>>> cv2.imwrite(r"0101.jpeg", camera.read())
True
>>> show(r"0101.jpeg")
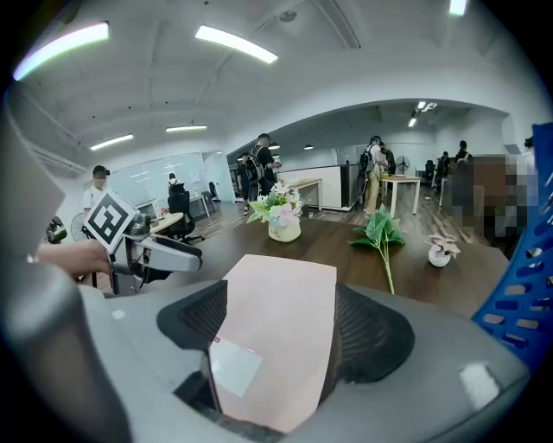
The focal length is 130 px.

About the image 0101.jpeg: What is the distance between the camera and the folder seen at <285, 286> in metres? About 0.23 meters.
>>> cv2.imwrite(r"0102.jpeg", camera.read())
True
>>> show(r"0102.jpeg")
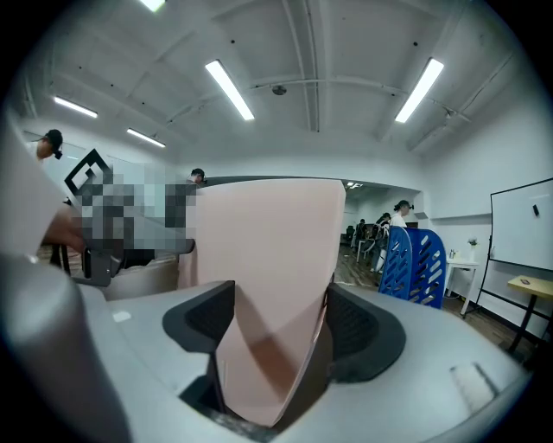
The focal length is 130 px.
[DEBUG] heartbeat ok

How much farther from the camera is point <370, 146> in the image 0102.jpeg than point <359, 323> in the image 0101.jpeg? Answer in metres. 2.35 meters.
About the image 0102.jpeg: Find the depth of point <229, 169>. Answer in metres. About 3.32 meters.
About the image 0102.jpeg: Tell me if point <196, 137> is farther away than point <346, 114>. Yes.
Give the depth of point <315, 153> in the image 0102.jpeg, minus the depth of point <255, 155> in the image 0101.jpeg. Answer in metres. 0.94 meters.
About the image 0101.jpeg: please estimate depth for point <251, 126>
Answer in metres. About 3.40 meters.
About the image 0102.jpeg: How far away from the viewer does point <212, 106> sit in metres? About 2.37 meters.
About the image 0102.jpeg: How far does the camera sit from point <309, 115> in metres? About 2.30 meters.
